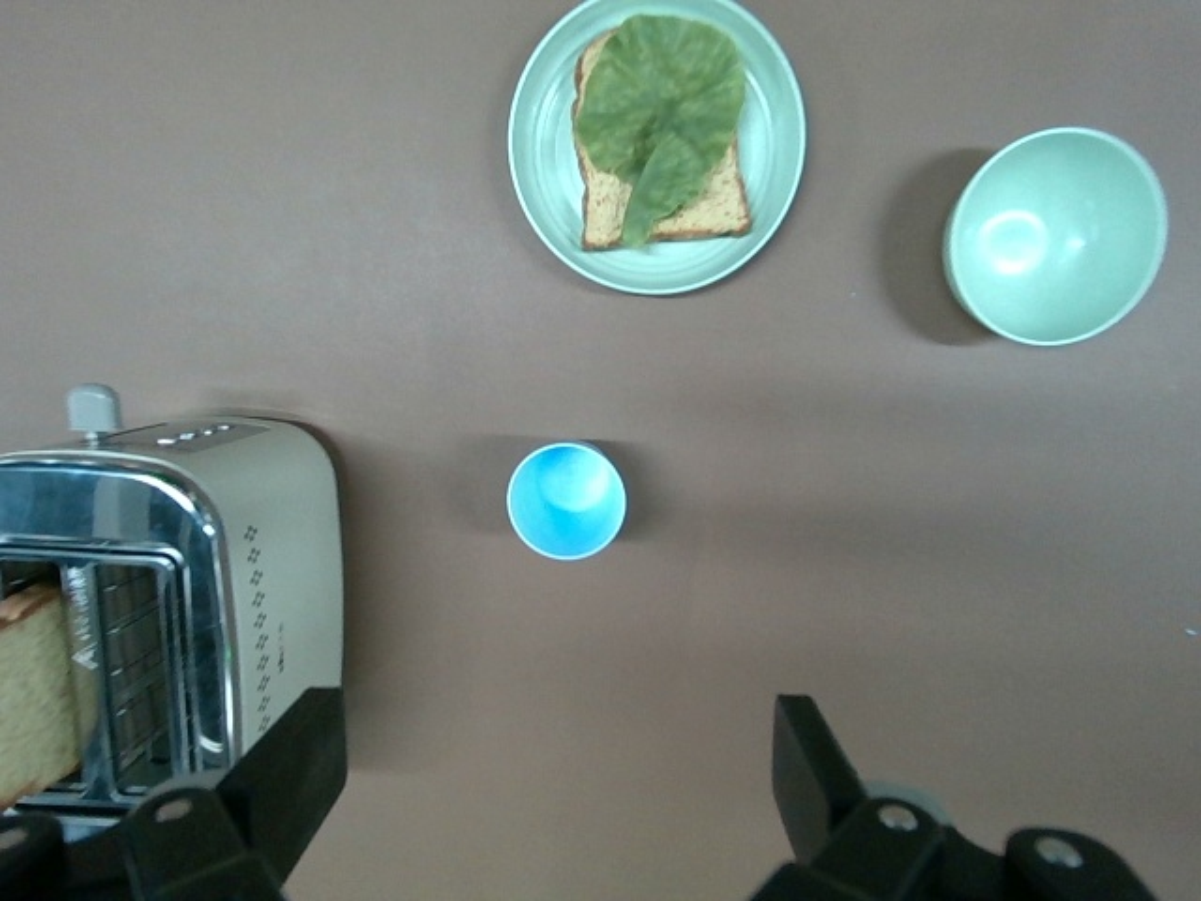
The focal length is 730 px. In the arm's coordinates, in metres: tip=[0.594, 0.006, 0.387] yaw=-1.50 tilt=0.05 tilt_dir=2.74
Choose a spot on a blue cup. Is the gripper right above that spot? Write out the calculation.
Blue cup: at (565, 488)
Where the gripper would land: (605, 473)
Gap right in the image ≈ -0.030 m
Gap up in the image ≈ -0.011 m
Image right, in the arm's axes = (cos(yaw), sin(yaw)) = (cos(-1.50), sin(-1.50)) = (0.071, -0.997)
Image up, in the arm's axes = (-sin(yaw), cos(yaw)) = (0.997, 0.071)
Move = gap right × image right + gap up × image up = -0.030 × (0.071, -0.997) + (-0.011) × (0.997, 0.071) = (-0.013, 0.029) m
New position = tip + move = (0.594, 0.006) + (-0.013, 0.029) = (0.581, 0.035) m
Distance to move = √((-0.013)² + 0.029²) = 0.032 m
Lined up (within 0.02 m)? 0.032 ≥ 0.02, so no
